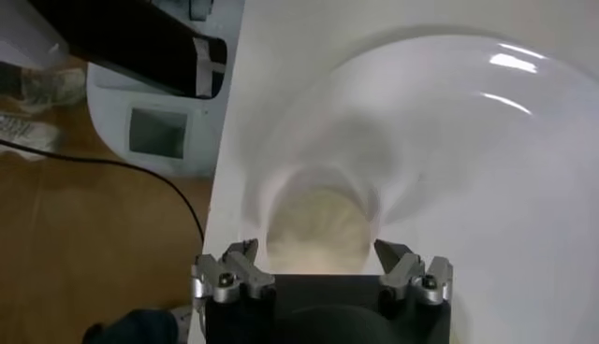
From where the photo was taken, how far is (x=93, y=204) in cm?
113.1

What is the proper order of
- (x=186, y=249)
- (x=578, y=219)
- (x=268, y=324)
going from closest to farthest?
(x=268, y=324)
(x=578, y=219)
(x=186, y=249)

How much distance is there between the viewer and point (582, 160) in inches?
9.33

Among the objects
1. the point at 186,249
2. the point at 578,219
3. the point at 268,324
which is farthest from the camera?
the point at 186,249

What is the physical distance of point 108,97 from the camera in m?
0.871

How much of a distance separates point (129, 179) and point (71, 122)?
0.341 m

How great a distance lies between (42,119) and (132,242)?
0.617 m

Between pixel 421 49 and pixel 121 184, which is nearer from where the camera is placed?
pixel 421 49

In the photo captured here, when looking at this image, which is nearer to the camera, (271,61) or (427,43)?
(427,43)

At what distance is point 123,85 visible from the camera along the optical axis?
85.6 cm

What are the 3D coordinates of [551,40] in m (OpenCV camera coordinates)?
(0.207, -0.111, 0.253)

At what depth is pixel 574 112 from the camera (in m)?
0.232

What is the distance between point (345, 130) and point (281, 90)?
0.071m

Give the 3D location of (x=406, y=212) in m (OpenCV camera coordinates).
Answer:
(0.086, 0.033, 0.254)

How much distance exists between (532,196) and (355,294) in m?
0.188

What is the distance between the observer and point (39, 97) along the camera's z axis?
3.702ft

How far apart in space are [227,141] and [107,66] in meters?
0.583

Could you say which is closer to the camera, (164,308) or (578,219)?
(578,219)

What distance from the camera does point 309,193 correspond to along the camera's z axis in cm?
25.2

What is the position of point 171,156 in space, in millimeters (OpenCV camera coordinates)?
(-364, -47, 849)

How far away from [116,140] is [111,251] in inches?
19.06

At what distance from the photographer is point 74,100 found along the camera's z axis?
3.838 ft

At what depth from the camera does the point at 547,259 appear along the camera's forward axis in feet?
0.782
